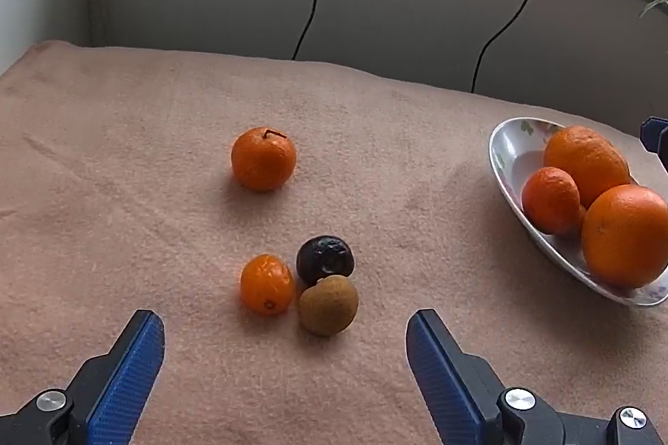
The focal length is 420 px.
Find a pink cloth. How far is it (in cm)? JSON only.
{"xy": [89, 195], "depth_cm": 21.9}
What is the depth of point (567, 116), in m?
0.39
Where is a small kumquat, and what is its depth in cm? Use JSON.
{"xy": [266, 284], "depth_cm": 18.0}
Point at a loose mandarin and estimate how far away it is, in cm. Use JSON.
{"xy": [263, 158], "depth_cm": 22.7}
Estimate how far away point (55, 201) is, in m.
0.21
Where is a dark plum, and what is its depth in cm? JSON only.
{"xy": [326, 260], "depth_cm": 19.2}
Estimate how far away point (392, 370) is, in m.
0.17
